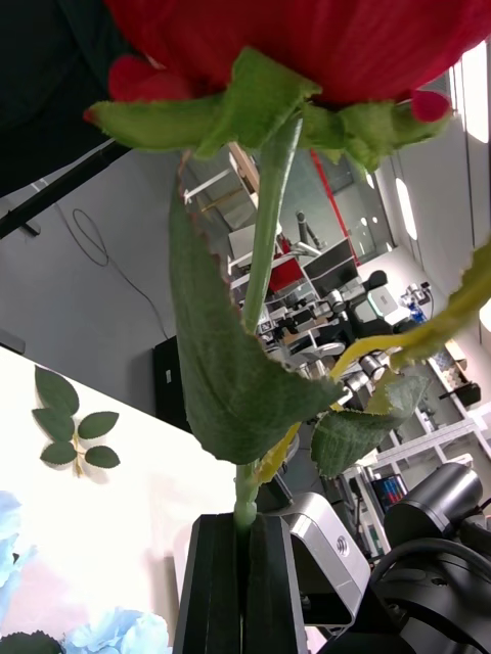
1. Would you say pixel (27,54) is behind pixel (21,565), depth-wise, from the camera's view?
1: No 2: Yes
2: Yes
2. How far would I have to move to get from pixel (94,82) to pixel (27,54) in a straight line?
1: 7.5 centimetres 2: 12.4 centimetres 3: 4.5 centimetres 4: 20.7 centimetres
2: 12.4 centimetres
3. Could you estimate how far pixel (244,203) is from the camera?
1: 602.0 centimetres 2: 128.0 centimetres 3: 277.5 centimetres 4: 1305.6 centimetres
1: 602.0 centimetres
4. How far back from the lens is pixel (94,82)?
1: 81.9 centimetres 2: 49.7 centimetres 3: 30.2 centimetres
1: 81.9 centimetres
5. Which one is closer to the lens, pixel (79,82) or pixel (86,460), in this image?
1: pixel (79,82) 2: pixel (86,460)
2: pixel (86,460)
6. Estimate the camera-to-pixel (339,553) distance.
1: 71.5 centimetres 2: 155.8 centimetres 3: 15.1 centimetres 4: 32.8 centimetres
3: 15.1 centimetres
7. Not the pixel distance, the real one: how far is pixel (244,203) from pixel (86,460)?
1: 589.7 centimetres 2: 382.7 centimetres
1: 589.7 centimetres
